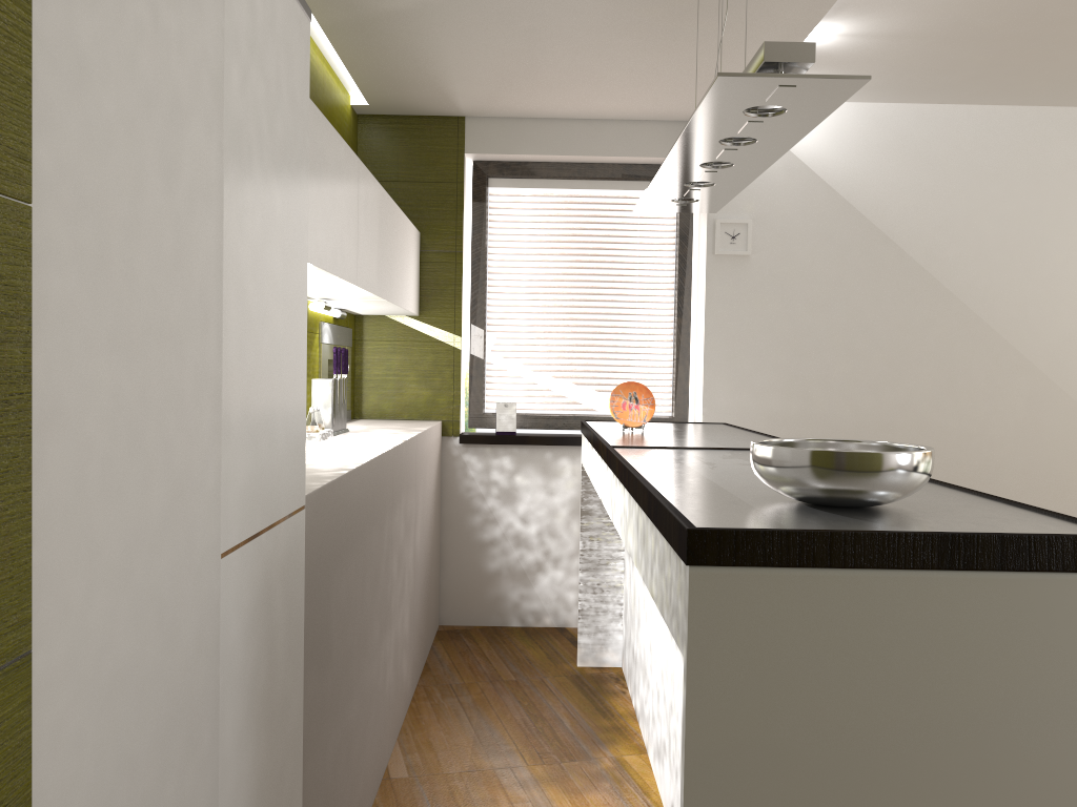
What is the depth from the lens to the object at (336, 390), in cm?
368.2
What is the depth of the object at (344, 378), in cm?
384.8
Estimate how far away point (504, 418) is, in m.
4.886
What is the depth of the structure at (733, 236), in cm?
474.7
